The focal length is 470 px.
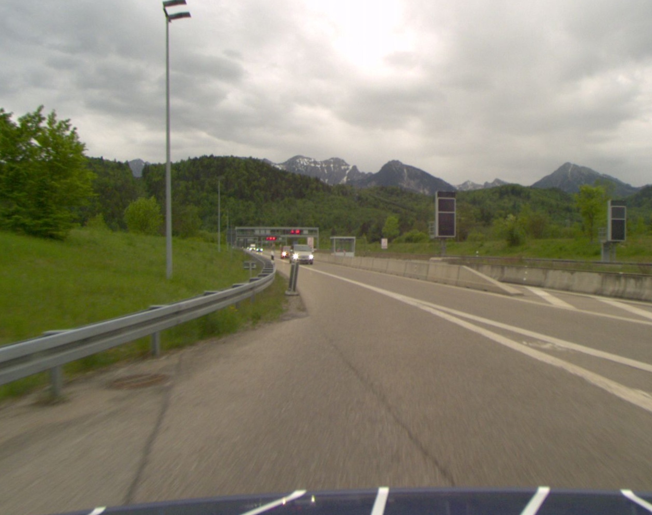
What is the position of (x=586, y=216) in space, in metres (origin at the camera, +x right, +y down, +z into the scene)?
(34.94, -5.36, 58.77)

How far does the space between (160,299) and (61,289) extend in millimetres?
2245

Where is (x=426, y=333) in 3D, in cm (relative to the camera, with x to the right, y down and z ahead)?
(197, 143, 879)

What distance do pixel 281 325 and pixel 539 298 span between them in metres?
9.53

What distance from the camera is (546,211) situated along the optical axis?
6336cm

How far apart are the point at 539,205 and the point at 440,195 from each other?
126 ft

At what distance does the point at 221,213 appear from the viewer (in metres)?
66.4

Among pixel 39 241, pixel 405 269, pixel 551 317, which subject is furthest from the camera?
pixel 405 269

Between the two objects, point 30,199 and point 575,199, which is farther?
point 575,199

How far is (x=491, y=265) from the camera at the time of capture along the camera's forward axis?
2490 cm

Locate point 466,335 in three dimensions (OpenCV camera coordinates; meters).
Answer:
(2.69, 1.45, 8.63)

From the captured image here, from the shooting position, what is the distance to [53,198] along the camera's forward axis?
2347cm

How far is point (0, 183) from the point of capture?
73.0ft

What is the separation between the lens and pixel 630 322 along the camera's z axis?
1011 cm

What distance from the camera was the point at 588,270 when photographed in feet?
58.2

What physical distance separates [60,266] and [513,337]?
15366 mm

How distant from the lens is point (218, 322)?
841 centimetres

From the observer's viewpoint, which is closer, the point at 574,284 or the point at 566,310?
the point at 566,310

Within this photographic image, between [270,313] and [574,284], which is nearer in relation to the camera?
[270,313]

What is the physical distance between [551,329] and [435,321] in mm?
2410

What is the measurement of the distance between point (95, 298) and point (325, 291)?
7.92 metres

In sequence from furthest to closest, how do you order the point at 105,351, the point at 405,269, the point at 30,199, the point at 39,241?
1. the point at 405,269
2. the point at 30,199
3. the point at 39,241
4. the point at 105,351

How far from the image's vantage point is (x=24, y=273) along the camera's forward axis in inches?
578
